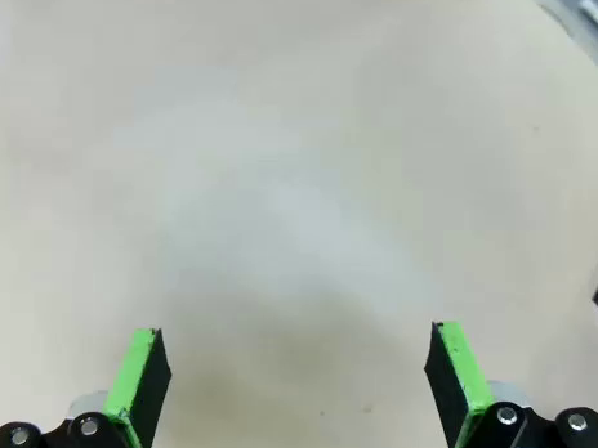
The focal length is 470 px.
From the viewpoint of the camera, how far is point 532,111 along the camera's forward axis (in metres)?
0.29

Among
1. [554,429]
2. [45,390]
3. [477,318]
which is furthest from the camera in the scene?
[477,318]

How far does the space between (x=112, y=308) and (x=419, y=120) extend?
0.21 metres

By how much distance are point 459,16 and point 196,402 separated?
0.973 feet

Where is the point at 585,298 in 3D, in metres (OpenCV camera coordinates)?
(0.204, 0.053, 0.289)

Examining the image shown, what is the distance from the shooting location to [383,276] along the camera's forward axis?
0.26 metres

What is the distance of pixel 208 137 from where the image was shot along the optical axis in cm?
25.2

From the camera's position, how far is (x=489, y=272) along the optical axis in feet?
0.90

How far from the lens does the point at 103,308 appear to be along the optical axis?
234 mm

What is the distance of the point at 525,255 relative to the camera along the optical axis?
0.925 ft

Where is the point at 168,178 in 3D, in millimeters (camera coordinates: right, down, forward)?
(-70, -25, 246)

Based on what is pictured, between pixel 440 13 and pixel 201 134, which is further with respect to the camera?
pixel 440 13

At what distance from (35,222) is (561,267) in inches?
13.01

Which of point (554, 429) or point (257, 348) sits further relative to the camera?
point (257, 348)

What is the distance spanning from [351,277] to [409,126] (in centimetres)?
9.7

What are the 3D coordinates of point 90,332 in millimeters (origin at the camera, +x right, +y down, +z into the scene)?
(-111, 59, 232)

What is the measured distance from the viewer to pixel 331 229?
260 mm

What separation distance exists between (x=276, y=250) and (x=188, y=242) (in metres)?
0.05

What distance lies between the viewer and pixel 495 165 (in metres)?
0.28

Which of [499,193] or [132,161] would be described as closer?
[132,161]

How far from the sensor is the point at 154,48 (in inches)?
9.87

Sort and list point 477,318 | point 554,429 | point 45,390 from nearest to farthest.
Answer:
1. point 554,429
2. point 45,390
3. point 477,318

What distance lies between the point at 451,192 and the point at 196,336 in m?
0.17
